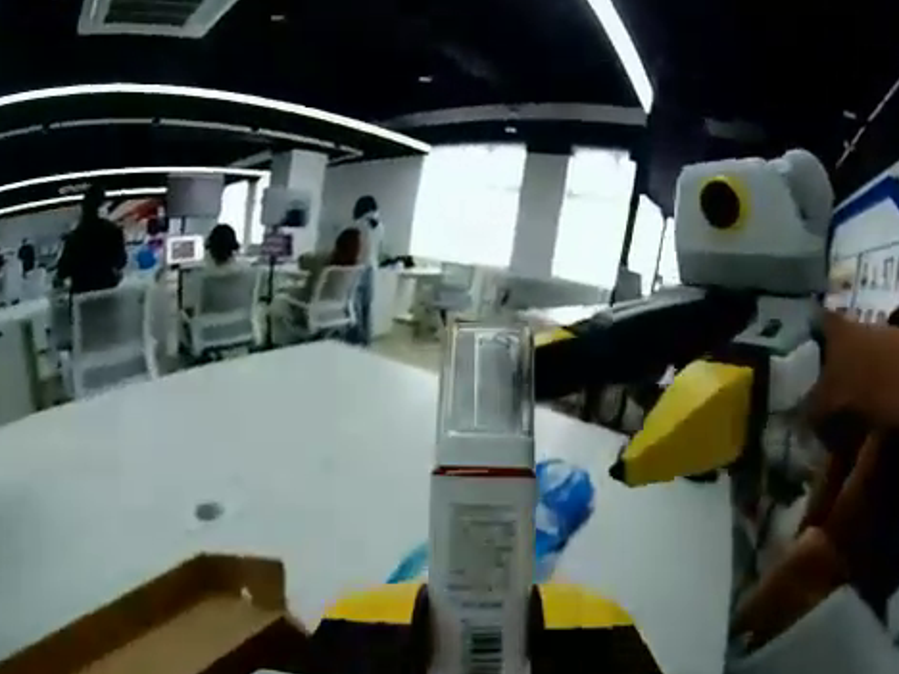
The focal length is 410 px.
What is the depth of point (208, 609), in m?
0.273
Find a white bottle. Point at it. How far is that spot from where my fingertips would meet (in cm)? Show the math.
Where the fingertips would meet: pixel (471, 546), depth ≈ 12.4 cm
White bottle: pixel (483, 492), depth ≈ 9.6 cm
Forward = object depth − fingertip depth = 9.6 − 12.4 = -2.8 cm
Right of the fingertips ≈ 0.3 cm
Down from the fingertips ≈ -2.6 cm
Straight-line distance = √(forward² + right² + down²) = √((-2.8)² + 0.3² + (-2.6)²) = 3.8 cm
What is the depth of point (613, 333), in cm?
16.7
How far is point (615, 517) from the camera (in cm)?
54.9
